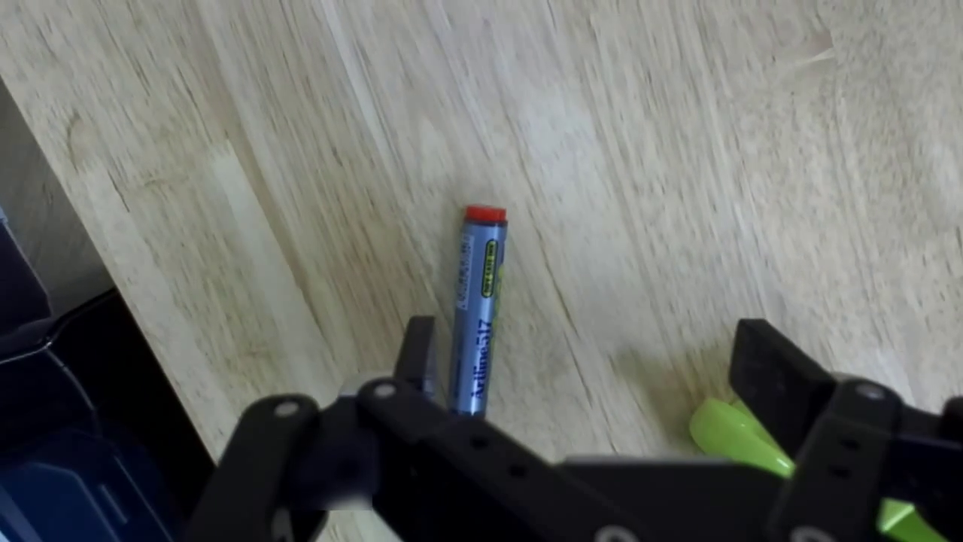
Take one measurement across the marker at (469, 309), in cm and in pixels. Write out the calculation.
Actual size ≈ 1.7 cm
Edges: (456, 308), (495, 312)
Size in the image = √((495 − 456)² + (312 − 308)²) = 39 px
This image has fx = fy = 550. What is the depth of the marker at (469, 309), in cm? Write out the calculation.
Distance from the camera = focal length × actual size ÷ size in the image = 550 × 1.7 ÷ 39 = 24.0 cm
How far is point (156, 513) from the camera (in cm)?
52.6
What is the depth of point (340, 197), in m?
0.236
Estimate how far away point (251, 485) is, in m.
0.088
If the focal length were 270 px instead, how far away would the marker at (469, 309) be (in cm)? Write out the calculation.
Distance from the camera = focal length × actual size ÷ size in the image = 270 × 1.7 ÷ 39 = 11.8 cm
